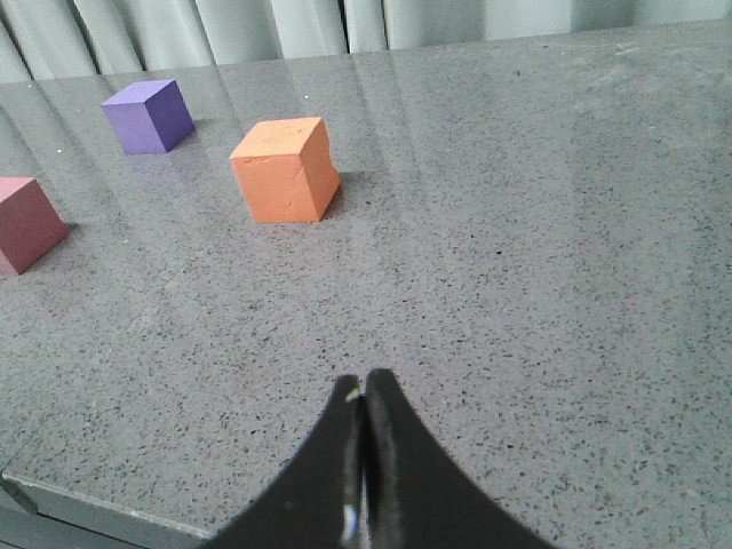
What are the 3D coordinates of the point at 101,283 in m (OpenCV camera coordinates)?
(-0.214, 0.016, 0.448)

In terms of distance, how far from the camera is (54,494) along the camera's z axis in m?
0.29

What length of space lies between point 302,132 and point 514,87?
0.24 m

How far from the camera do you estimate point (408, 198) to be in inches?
17.37

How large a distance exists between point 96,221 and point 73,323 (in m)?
0.16

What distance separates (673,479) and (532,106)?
37.1 cm

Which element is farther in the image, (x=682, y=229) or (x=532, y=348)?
(x=682, y=229)

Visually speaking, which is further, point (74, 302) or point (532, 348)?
point (74, 302)

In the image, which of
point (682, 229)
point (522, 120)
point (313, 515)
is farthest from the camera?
point (522, 120)

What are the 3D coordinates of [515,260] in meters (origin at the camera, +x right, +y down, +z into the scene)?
(0.091, -0.002, 0.352)

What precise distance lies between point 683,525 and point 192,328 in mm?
292

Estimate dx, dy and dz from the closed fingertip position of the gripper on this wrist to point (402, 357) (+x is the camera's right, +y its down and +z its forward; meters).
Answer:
(0.017, 0.021, 0.192)

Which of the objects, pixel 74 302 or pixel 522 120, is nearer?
pixel 74 302

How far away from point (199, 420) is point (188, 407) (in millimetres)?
14

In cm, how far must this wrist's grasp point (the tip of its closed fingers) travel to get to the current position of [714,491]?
17.6

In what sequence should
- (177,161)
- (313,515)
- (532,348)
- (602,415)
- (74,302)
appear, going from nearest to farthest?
1. (313,515)
2. (602,415)
3. (532,348)
4. (74,302)
5. (177,161)

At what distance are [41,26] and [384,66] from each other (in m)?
0.60

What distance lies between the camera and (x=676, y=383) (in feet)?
0.85

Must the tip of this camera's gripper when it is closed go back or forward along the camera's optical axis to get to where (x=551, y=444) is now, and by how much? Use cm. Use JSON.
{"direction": "forward", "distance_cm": 13.2}

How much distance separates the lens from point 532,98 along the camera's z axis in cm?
52.9

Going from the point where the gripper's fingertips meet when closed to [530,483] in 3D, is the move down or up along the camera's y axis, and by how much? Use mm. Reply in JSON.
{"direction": "down", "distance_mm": 61}

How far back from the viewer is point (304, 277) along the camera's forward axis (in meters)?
0.39

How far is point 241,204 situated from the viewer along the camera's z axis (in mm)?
502

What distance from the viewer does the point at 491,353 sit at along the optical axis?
297 millimetres

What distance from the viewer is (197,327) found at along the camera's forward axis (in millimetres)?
374

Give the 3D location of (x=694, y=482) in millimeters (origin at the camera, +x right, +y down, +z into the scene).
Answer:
(128, 86, 223)

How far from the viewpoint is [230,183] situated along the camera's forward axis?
538 mm
